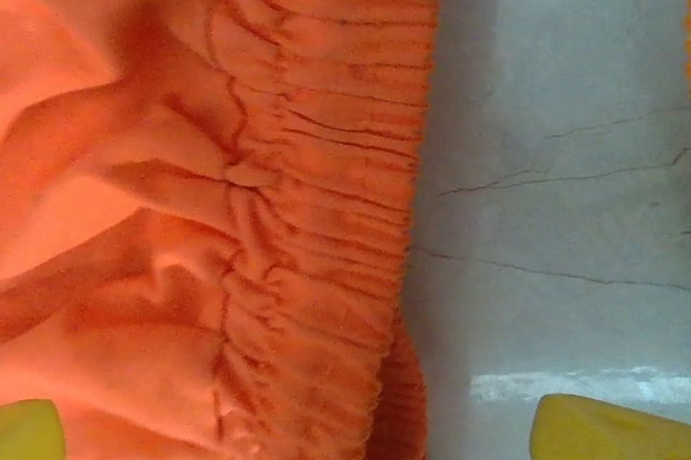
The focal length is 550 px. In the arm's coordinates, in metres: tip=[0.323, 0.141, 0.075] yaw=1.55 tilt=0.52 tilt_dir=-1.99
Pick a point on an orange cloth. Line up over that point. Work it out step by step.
Orange cloth: at (135, 101)
Spot straight below the gripper: (347, 363)
Offset right in the picture ≈ -0.061 m
Offset up in the picture ≈ 0.052 m
Picture right, in the arm's axes = (cos(yaw), sin(yaw)) = (cos(1.55), sin(1.55)) = (0.021, 1.000)
Picture up, in the arm's axes = (-sin(yaw), cos(yaw)) = (-1.000, 0.021)
Move = offset right × picture right + offset up × picture up = -0.061 × (0.021, 1.000) + 0.052 × (-1.000, 0.021) = (-0.053, -0.060) m
New position = tip + move = (0.323, 0.141) + (-0.053, -0.060) = (0.270, 0.081) m
Distance to move = √((-0.053)² + (-0.060)²) = 0.080 m
Already lined up (within 0.02 m)? 0.080 ≥ 0.02, so no
